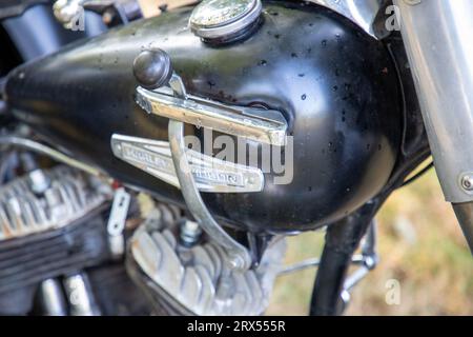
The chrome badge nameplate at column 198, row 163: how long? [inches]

The true length of the chrome badge nameplate at column 198, row 163, not its pixel size, is 8.1 inches.

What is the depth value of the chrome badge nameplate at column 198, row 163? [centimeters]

The camera sees the chrome badge nameplate at column 198, row 163 at a depth of 143.3 centimeters.

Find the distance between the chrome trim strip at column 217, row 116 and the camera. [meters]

The chrome trim strip at column 217, row 116 appears at a camera distance of 1.346 meters.

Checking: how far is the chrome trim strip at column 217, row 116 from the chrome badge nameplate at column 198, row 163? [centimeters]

The distance from the chrome trim strip at column 217, row 116 to the chrome badge nameplate at column 198, row 163 is 10.8 centimeters.

